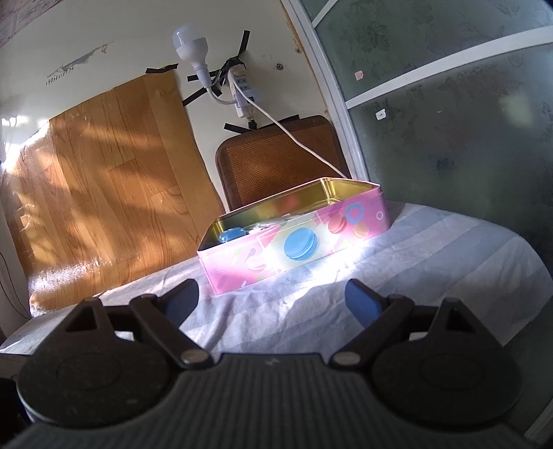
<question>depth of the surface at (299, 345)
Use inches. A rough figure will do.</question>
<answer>9 in.</answer>
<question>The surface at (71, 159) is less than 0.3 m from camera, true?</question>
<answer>No.</answer>
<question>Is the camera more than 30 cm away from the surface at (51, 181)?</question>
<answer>Yes.</answer>
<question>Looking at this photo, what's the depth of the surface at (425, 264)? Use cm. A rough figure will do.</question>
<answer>26 cm.</answer>
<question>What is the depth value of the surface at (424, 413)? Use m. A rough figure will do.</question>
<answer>0.03 m.</answer>
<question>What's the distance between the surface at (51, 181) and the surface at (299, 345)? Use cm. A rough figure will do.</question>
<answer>82 cm.</answer>
